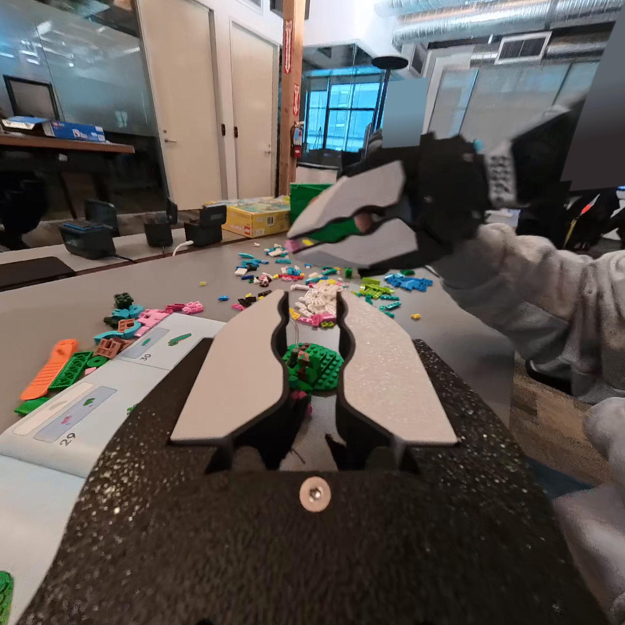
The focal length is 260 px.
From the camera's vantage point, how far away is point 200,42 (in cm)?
340.3

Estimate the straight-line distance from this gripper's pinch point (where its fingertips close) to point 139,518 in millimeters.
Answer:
111

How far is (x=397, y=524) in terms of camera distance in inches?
1.80

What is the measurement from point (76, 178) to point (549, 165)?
4110mm

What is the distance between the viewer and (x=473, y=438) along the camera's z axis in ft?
0.208

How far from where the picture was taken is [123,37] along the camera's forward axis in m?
2.842

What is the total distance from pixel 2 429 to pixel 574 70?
7308mm

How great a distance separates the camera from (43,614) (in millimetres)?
40

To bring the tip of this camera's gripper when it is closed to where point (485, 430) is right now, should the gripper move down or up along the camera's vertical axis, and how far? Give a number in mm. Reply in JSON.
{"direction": "down", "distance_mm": 39}

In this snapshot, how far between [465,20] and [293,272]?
5698 millimetres

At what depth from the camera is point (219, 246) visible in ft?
1.976

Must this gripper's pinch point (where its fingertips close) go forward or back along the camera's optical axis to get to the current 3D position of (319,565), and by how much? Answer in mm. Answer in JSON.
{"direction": "back", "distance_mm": 103}

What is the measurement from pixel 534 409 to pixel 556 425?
3.59 inches

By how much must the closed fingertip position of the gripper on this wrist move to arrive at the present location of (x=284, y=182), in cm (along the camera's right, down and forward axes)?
(-38.4, -180.2, 351.7)

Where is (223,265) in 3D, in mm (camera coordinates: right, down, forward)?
(-170, -89, 502)

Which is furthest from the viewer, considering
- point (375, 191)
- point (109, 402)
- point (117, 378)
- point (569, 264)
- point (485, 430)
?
point (569, 264)

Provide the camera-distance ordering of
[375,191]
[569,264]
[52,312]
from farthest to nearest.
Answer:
[52,312], [569,264], [375,191]

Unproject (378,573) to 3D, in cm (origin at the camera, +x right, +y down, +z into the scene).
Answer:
(1.0, 4.0, 4.1)

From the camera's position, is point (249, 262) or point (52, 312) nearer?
point (52, 312)

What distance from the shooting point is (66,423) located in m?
0.197

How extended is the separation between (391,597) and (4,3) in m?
4.310

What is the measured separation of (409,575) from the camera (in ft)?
0.133

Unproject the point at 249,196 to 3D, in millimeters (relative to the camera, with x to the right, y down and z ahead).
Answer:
(-1177, -2168, 4900)

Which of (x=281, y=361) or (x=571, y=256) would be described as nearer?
(x=281, y=361)

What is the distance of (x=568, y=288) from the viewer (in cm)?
26.5

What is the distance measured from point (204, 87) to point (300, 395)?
4.904m

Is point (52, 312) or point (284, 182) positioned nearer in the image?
point (52, 312)
